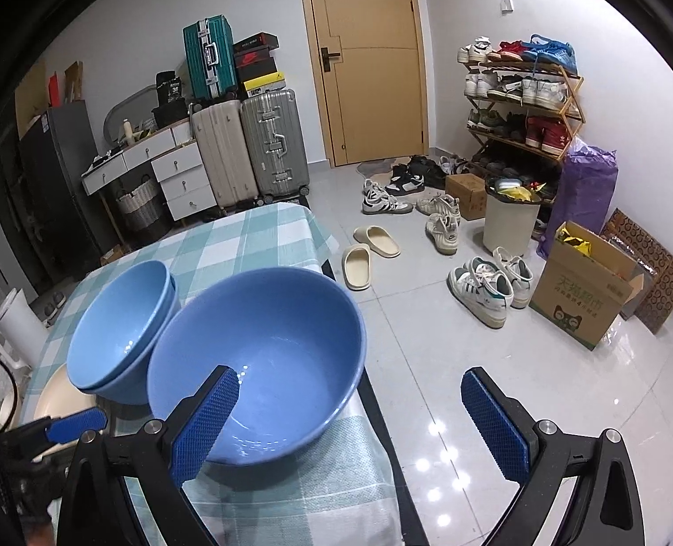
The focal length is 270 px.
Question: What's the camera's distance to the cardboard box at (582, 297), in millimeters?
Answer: Roughly 628 mm

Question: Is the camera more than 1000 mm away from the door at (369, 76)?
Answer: Yes

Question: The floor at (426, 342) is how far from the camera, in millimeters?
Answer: Roughly 818 mm

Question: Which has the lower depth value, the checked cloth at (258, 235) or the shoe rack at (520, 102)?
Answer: The checked cloth

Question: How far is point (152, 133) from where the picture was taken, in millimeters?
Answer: Roughly 1473 mm

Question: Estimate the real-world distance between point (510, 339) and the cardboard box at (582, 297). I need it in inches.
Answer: Roughly 12.1 in

